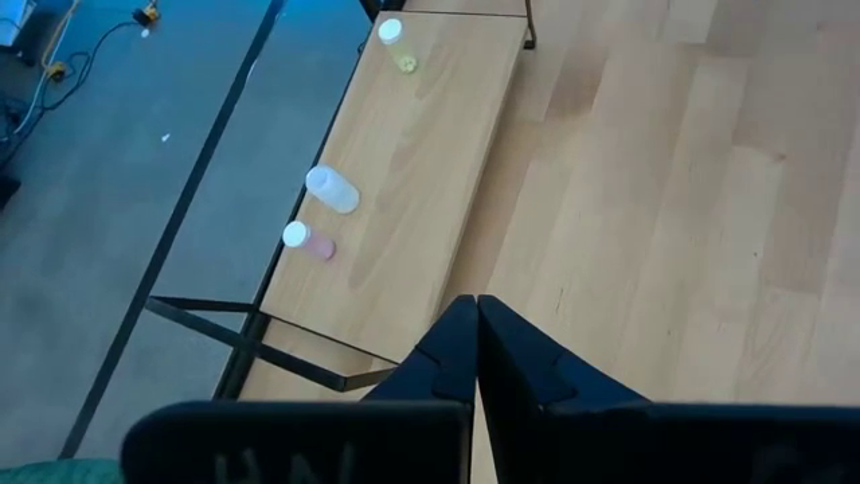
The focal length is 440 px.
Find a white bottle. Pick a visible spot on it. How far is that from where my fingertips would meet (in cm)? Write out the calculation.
Where the fingertips would meet: pixel (474, 322), depth: about 11.0 cm
White bottle: pixel (327, 183), depth: about 43.9 cm
Forward = object depth - fingertip depth = 43.9 - 11.0 = 32.9 cm
Right of the fingertips: about -11.8 cm
Down from the fingertips: about -8.2 cm
Distance = sqrt(forward^2 + right^2 + down^2) = sqrt(32.9^2 + (-11.8)^2 + (-8.2)^2) = 35.9 cm
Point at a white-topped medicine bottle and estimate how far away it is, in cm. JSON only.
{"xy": [390, 32], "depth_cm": 46.4}
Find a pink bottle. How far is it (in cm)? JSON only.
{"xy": [300, 237], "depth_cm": 42.8}
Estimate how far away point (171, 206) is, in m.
1.88
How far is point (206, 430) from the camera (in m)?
0.04
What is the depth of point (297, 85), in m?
1.84
